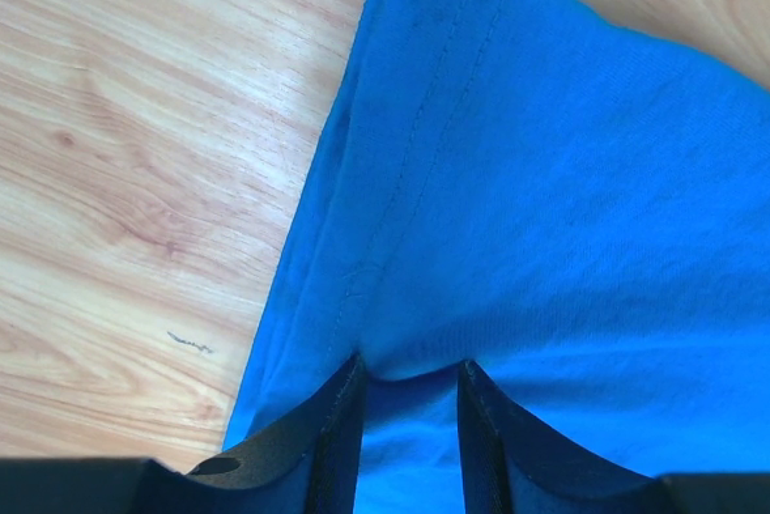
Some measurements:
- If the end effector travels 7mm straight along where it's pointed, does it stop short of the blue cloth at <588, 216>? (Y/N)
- Y.
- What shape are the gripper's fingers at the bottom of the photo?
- They taper upward to narrow tips.
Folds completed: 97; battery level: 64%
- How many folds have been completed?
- 97 folds have been completed.
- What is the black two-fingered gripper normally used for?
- It is used to grasp and move objects.
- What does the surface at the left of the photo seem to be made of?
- Wood or a wood-look material
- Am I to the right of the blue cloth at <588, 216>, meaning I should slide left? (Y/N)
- N.
